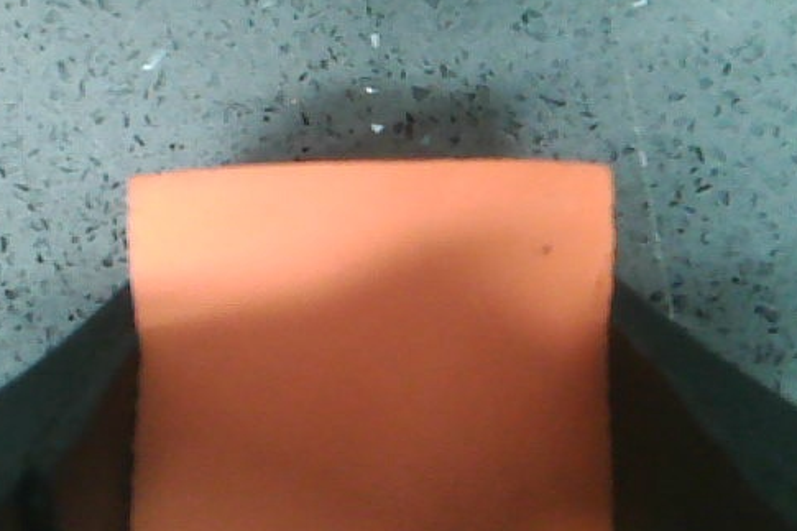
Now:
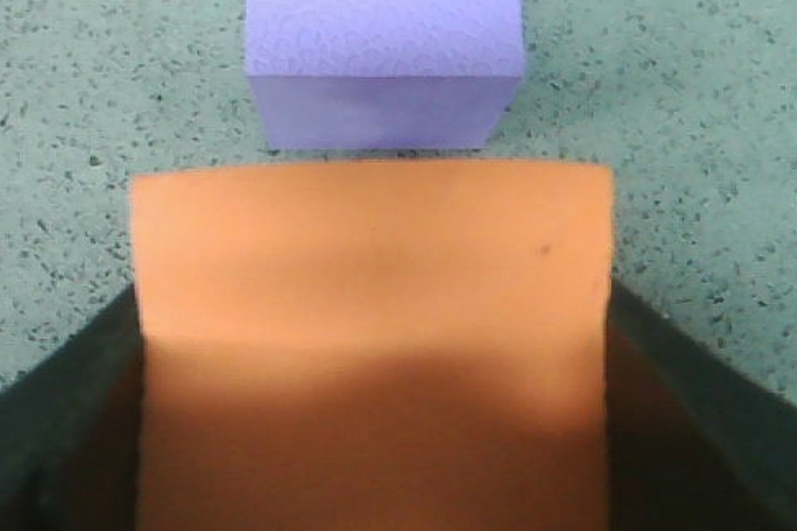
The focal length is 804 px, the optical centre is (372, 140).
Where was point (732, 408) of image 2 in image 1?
on the gripper
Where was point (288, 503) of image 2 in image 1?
moved
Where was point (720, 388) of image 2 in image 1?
on the gripper
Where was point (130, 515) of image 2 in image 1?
on the gripper
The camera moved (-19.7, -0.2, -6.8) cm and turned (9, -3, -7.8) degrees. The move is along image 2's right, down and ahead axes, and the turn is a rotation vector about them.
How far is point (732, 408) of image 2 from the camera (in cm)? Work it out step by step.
In image 1: it moves with the camera, so can't triangulate
Depth ≈ 8.0 cm
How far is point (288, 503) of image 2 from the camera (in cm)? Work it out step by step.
In image 1: it moved, so can't triangulate
Depth ≈ 9.6 cm
